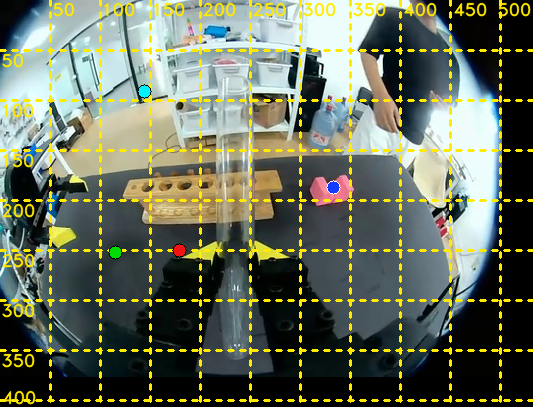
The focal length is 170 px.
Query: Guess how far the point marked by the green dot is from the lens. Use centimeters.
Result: 22.3 cm
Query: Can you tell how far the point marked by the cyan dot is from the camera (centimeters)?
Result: 260.7 cm
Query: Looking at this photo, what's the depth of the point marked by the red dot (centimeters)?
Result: 24.3 cm
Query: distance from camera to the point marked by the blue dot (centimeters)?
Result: 30.5 cm
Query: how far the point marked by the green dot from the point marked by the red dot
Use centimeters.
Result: 13.7 cm
